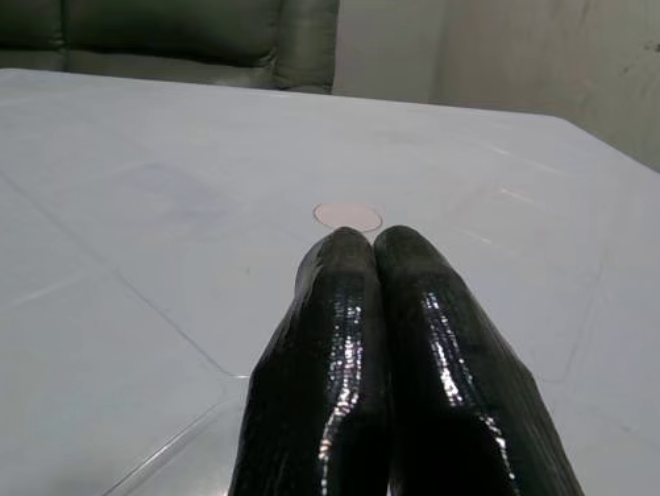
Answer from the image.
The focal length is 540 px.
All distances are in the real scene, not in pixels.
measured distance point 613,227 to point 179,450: 38 cm
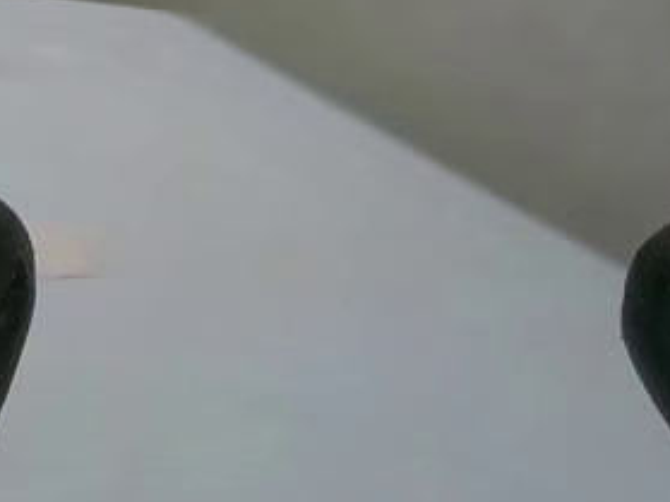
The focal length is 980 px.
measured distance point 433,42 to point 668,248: 87 cm
